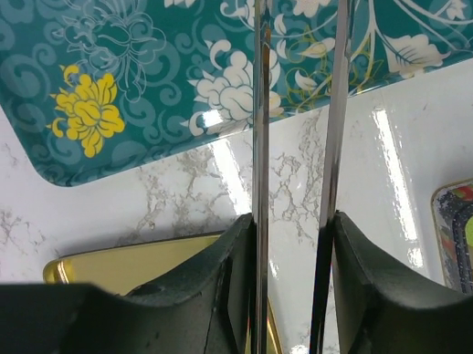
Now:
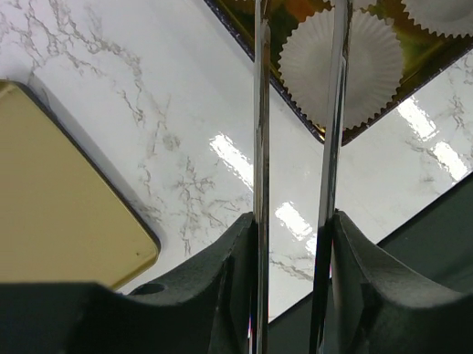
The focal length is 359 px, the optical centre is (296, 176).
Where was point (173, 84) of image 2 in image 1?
hidden
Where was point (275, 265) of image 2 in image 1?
out of view
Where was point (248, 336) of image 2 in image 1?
on the gripper
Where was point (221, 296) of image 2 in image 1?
on the gripper
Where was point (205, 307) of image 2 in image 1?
on the gripper
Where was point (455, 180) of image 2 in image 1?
out of view
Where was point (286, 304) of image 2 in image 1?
out of view
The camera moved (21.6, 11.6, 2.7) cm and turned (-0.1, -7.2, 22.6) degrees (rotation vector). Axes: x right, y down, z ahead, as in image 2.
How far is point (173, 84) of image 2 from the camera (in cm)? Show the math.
Match in image 1: hidden, so can't triangulate
Depth by eye ≈ 26.1 cm
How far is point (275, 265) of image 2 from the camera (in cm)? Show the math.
Match in image 1: out of view, so can't triangulate
Depth by eye ≈ 29.8 cm
